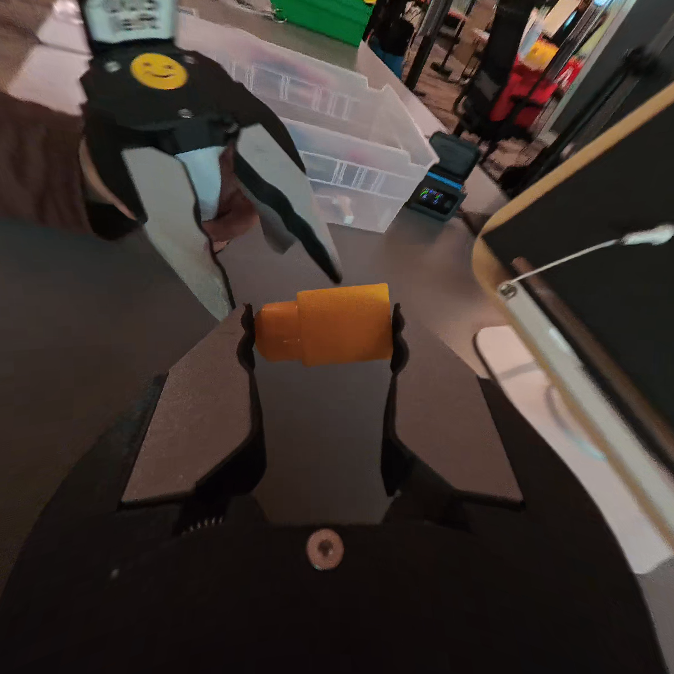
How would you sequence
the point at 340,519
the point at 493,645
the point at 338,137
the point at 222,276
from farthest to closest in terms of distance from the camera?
the point at 338,137
the point at 340,519
the point at 222,276
the point at 493,645

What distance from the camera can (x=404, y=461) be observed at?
71mm

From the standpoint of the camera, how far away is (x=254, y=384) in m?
0.088

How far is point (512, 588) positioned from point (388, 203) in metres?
0.373

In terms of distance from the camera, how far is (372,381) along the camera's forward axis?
0.267 metres

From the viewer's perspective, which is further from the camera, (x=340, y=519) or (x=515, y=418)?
(x=340, y=519)

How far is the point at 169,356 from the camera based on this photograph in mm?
220

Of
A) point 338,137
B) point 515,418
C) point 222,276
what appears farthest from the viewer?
point 338,137

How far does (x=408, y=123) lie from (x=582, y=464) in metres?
0.404

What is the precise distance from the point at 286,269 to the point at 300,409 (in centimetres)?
14.9

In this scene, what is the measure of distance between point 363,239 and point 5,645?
38.8 cm

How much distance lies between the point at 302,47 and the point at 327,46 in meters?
0.121

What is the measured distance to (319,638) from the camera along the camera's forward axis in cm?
4.1

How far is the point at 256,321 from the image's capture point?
13.1 centimetres

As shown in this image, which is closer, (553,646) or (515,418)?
(553,646)

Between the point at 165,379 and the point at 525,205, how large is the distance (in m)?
0.298

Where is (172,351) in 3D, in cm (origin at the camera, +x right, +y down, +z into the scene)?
(-12.1, 1.0, 22.2)

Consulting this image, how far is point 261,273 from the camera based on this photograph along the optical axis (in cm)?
29.6

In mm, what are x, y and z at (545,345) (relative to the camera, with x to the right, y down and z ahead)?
(141, 6, 219)

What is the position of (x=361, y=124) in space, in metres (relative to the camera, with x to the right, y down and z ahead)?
(0.034, -0.315, 0.461)

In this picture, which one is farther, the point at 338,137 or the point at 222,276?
the point at 338,137

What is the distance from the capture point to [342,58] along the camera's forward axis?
2.759ft

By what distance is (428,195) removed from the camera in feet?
1.461
